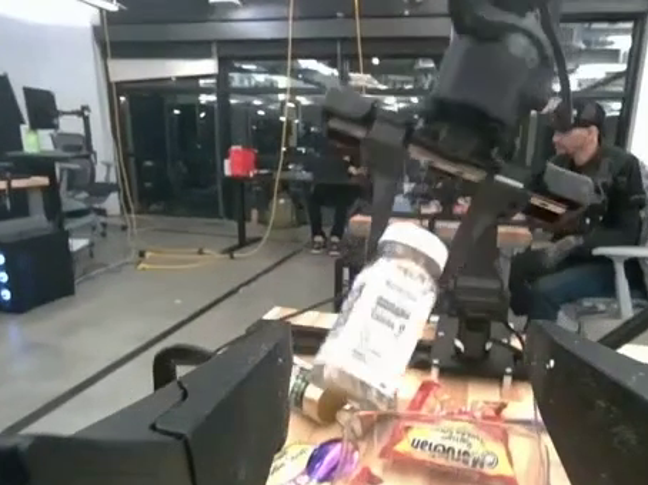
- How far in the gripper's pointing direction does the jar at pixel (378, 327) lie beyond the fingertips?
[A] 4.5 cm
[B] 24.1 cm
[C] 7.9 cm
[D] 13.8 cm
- [D]
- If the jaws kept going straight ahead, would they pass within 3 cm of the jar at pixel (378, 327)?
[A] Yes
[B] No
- [B]
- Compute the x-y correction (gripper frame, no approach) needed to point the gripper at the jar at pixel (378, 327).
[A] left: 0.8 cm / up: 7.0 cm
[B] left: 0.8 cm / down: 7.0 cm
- [B]
